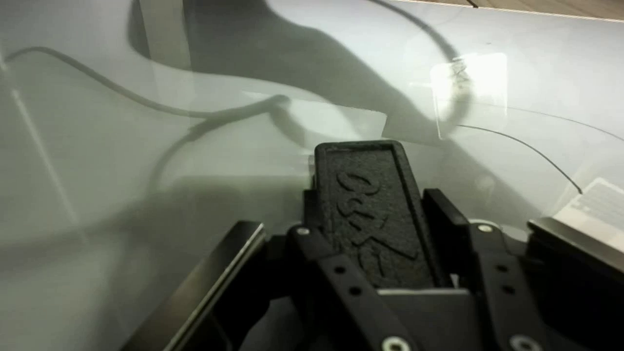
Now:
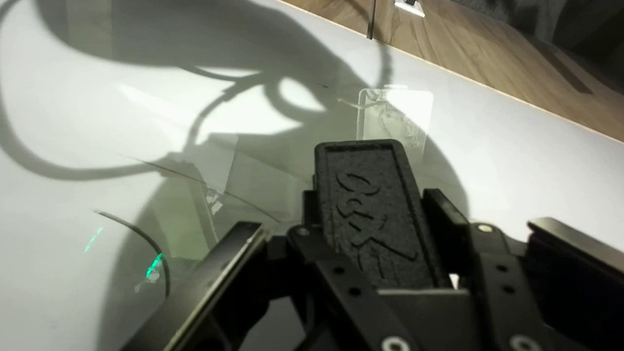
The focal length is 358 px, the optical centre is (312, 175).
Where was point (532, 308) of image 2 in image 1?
on the gripper
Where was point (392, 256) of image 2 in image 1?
moved
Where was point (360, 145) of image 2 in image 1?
on the gripper
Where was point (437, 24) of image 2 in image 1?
out of view
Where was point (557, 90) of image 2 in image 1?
out of view
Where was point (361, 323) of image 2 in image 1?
on the gripper
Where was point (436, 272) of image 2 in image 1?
on the gripper
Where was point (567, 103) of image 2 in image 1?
out of view
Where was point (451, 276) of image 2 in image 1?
moved
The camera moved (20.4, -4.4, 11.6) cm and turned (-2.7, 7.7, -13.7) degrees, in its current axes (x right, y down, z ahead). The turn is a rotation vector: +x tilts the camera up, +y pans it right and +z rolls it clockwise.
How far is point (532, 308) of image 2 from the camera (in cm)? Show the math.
Match in image 1: it moves with the camera, so can't triangulate
Depth by eye ≈ 8.0 cm
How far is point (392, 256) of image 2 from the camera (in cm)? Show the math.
Match in image 1: it moved, so can't triangulate
Depth by eye ≈ 14.1 cm
